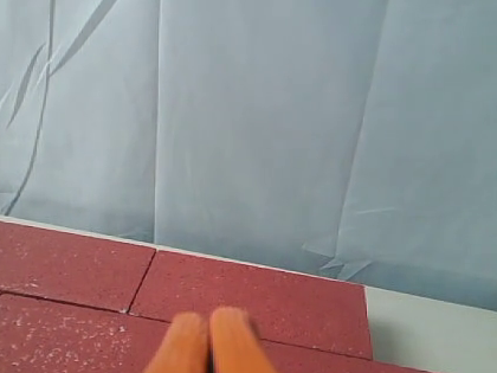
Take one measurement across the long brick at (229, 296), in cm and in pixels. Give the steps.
Actual size: about 23.3 cm
Opposite edges: (144, 280), (367, 322)
Apparent size = sqrt((367 - 144)^2 + (322 - 280)^2) = 227 px
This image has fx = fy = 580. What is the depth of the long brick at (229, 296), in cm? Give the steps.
Distance from the camera = focal length * actual size / apparent size = 580 * 23.3 / 227 = 59.5 cm
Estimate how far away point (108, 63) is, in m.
0.707
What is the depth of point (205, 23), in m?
0.660
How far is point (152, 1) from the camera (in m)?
0.663
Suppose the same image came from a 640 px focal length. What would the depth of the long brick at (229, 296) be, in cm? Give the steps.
Distance from the camera = focal length * actual size / apparent size = 640 * 23.3 / 227 = 65.7 cm
